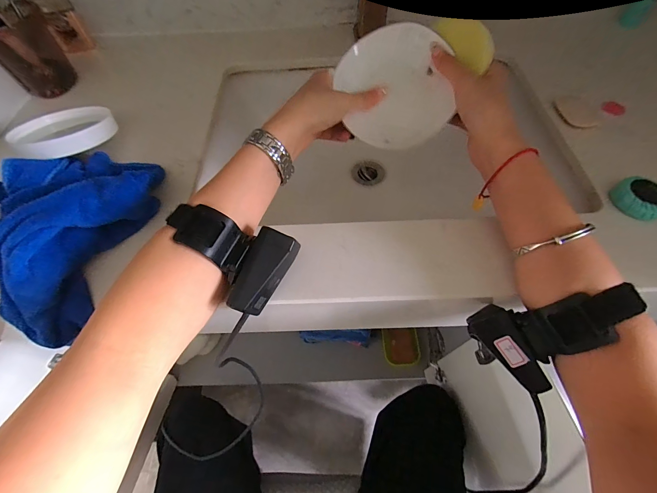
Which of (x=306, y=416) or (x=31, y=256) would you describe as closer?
(x=31, y=256)

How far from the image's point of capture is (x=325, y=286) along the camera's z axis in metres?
0.28

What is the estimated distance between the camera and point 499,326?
25.0 centimetres

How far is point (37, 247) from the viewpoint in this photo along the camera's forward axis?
25.8cm

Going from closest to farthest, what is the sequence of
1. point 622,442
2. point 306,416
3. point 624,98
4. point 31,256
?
point 622,442, point 31,256, point 624,98, point 306,416

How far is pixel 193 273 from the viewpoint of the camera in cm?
23.2

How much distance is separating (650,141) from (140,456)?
102.0cm

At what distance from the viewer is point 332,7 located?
0.49 metres

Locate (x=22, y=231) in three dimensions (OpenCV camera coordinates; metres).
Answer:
(-0.254, -0.012, 0.256)

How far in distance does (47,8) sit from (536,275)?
0.70 m

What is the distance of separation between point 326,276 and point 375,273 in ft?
0.15

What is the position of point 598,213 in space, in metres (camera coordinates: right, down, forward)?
(0.264, -0.032, 0.301)

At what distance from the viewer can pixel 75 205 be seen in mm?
269

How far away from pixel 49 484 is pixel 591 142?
535 mm

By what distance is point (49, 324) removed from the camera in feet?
0.86

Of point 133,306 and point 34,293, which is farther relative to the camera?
point 34,293

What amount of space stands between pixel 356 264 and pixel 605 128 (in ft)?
1.15

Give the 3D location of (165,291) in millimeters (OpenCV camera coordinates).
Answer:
(-118, 32, 222)

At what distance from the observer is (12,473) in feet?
0.46

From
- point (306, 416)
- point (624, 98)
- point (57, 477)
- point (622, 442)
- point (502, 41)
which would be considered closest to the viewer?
point (57, 477)

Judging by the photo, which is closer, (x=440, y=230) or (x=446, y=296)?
(x=446, y=296)

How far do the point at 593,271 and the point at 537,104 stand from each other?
0.28 metres

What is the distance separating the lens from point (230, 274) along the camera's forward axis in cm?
24.3
